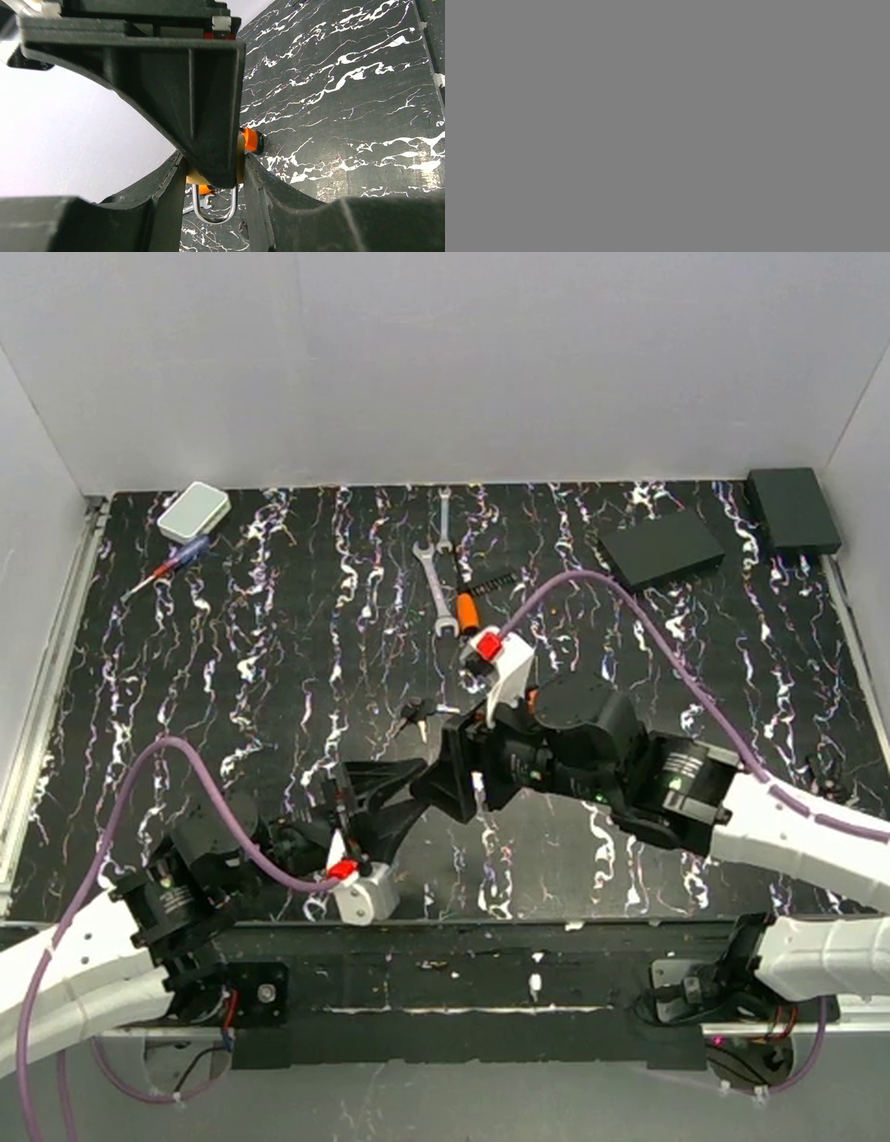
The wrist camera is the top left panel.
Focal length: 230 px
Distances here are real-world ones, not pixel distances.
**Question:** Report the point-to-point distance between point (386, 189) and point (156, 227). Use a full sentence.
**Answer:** distance from point (386, 189) to point (156, 227) is roughly 0.284 m

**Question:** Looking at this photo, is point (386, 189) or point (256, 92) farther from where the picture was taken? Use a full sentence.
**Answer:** Measured from the camera, the farther of point (386, 189) and point (256, 92) is point (256, 92).

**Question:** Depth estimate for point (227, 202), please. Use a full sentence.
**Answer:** The range from the camera to point (227, 202) is 0.473 m.

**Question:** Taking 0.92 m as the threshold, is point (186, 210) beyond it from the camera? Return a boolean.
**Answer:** False

